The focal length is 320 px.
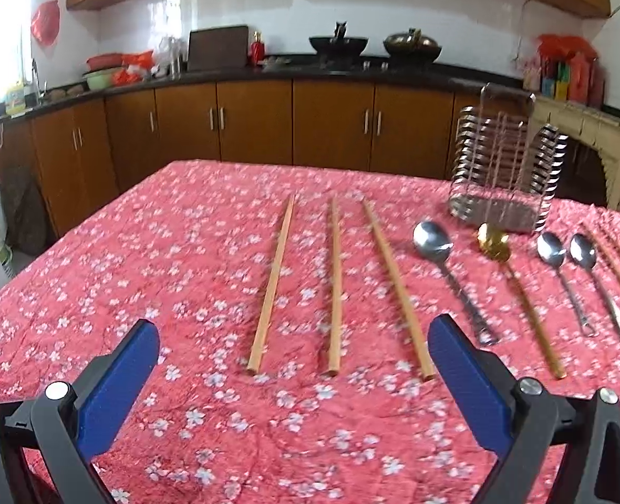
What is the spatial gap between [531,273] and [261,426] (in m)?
0.28

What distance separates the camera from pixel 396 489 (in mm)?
124

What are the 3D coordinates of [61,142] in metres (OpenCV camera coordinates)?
(-1.237, -0.524, 1.193)

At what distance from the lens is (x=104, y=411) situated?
0.219 feet

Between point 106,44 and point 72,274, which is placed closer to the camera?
point 72,274

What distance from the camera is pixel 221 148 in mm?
1524

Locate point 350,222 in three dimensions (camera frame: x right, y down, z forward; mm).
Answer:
(44, -32, 352)

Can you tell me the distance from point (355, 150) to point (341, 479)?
1.45 m

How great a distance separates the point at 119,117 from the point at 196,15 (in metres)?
0.87

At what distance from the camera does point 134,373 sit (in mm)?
87

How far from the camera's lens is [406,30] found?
1.52 metres

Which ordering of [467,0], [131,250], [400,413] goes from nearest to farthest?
[400,413] → [131,250] → [467,0]

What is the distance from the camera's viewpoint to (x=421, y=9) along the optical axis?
1428 millimetres

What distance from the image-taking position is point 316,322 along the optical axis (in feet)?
0.74

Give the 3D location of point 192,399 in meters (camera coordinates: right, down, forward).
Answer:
(-0.066, 0.087, 0.165)

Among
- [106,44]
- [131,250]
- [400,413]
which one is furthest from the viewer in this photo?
[106,44]

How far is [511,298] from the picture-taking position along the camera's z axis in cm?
24.1

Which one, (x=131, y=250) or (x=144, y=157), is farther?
(x=144, y=157)

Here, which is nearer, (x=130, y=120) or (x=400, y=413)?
(x=400, y=413)

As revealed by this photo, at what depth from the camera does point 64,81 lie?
1540 mm

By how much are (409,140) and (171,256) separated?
1338mm

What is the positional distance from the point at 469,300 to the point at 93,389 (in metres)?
0.26

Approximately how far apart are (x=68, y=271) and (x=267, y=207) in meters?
0.23
